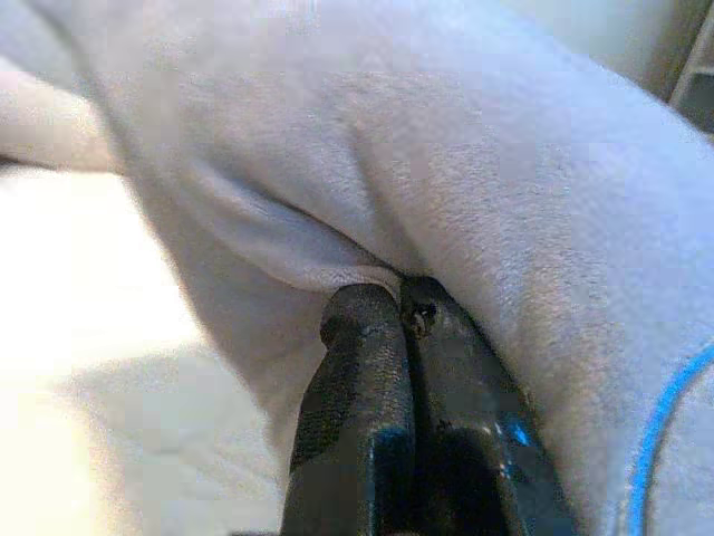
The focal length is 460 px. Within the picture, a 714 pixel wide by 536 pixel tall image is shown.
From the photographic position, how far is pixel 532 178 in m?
0.072

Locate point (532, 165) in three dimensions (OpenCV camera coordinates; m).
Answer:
(0.027, -0.017, 0.073)

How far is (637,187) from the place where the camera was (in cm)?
6.9

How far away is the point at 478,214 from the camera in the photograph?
73 millimetres

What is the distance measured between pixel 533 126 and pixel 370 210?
3.1 centimetres

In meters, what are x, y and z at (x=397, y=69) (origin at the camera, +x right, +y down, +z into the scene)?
(0.007, -0.037, 0.085)

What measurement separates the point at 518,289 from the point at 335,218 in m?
0.038

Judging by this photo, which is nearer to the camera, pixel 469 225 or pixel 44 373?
pixel 469 225

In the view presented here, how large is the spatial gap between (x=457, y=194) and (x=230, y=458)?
368mm

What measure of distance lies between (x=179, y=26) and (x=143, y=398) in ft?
1.251

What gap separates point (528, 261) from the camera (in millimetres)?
69

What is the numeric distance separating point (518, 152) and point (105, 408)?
0.437m

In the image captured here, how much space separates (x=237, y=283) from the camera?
4.76 inches

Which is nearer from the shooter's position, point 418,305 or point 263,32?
point 418,305

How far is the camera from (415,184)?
80mm

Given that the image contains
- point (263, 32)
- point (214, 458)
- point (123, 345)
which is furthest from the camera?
point (123, 345)

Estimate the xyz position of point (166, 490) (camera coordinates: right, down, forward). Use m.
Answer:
(-0.145, 0.164, 0.346)

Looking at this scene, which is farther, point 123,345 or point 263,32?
point 123,345

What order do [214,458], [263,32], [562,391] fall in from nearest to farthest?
1. [562,391]
2. [263,32]
3. [214,458]

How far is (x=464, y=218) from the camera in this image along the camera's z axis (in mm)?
74

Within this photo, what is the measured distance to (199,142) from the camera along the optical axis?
0.103 m

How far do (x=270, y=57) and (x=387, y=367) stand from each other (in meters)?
0.073

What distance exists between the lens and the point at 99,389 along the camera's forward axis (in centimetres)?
42.4
